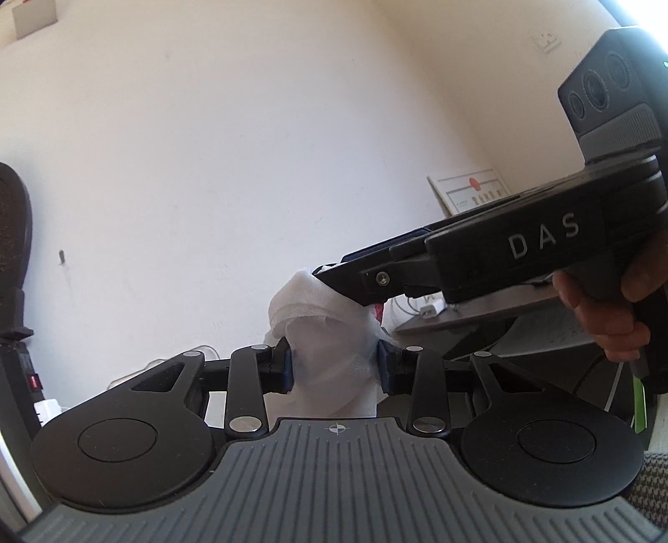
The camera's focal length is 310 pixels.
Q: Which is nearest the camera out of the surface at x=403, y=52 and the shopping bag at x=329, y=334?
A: The shopping bag at x=329, y=334.
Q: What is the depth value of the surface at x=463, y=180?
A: 42.7 inches.
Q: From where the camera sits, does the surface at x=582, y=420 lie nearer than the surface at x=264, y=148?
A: Yes.
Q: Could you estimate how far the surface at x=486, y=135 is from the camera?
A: 46.5 inches.
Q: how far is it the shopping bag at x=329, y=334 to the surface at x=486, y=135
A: 53.5 inches.
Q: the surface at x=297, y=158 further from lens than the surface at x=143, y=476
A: Yes.
